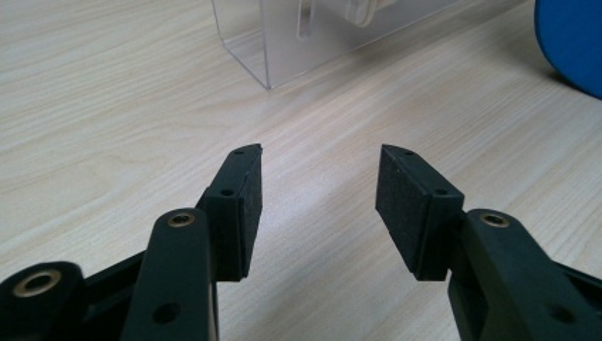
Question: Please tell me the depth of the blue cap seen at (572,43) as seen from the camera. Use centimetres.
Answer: 19.2

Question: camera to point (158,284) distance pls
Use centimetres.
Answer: 5.5

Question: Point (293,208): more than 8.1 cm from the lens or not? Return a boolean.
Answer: True

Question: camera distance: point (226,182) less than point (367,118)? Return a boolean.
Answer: True

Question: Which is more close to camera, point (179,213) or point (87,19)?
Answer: point (179,213)

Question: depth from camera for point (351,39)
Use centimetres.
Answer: 21.8

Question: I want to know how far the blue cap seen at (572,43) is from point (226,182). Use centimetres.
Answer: 23.5

